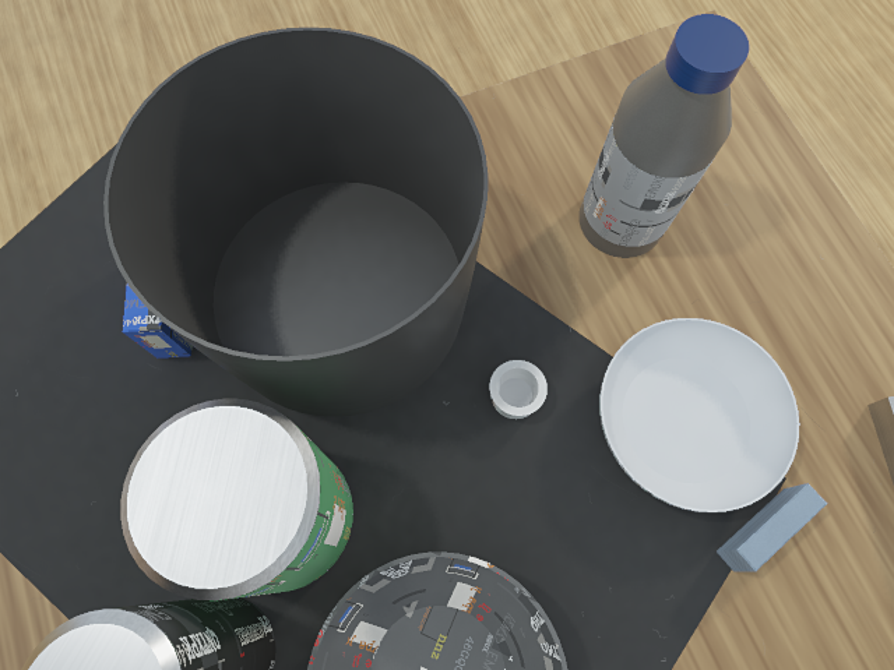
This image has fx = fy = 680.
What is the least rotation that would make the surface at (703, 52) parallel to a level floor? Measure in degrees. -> 0
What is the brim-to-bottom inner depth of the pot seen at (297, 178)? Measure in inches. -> 5
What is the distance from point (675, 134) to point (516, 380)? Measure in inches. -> 6
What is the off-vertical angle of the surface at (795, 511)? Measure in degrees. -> 90
